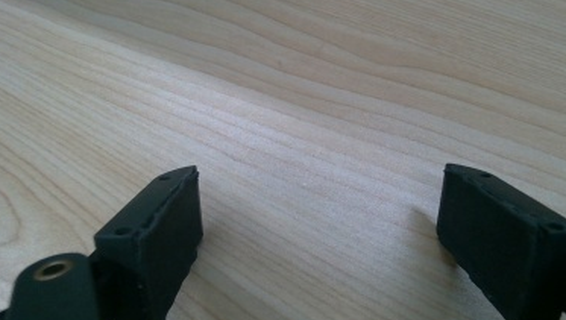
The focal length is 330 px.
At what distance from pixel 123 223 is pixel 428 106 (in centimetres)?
11.3

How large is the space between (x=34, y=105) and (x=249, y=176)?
0.091 meters

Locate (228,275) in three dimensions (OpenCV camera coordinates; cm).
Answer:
(-1.6, 3.4, 9.7)

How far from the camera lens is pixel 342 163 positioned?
11.5cm

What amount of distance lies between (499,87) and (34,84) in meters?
0.189

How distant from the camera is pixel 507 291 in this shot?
0.064 m

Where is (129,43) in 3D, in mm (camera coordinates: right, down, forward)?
(-67, -52, 147)

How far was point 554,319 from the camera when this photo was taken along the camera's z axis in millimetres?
61

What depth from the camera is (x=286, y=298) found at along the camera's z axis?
94 mm

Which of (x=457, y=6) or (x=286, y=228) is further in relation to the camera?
(x=457, y=6)

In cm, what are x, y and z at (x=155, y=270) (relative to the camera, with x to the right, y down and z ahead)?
(-2.4, 2.1, 6.3)

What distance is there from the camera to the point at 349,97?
12.9cm

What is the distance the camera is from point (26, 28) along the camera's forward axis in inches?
6.00

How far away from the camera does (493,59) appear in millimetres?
139

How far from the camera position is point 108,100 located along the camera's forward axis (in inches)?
5.14

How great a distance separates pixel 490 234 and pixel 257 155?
74mm

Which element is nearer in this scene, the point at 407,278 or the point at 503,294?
the point at 503,294

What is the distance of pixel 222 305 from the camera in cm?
9.3

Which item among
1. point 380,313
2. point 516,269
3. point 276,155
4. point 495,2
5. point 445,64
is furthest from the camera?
point 495,2

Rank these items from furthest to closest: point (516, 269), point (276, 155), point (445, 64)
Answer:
point (445, 64) → point (276, 155) → point (516, 269)

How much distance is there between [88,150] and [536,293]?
0.440 feet

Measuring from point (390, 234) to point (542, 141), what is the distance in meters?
0.071
